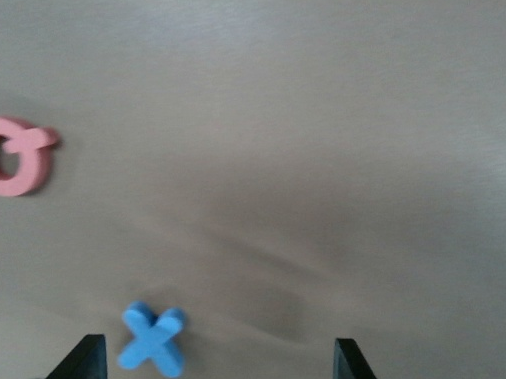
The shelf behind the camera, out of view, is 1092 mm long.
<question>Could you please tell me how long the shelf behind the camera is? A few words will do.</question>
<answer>1092 mm</answer>
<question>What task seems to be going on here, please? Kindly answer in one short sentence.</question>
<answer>A gripper seems to be reaching to pick up a small blue object.</answer>
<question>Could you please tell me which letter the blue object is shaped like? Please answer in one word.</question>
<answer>X</answer>
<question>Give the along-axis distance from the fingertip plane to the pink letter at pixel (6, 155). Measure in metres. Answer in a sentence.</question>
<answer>I'd say 0.005 metres.</answer>
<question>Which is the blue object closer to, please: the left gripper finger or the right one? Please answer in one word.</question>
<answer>Left</answer>
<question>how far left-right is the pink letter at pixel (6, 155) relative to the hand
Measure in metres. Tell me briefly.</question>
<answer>Just about 0.090 metres to the left.</answer>
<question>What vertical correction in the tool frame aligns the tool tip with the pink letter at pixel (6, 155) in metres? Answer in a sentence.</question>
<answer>That's 0.085 metres up, gripper frame.</answer>
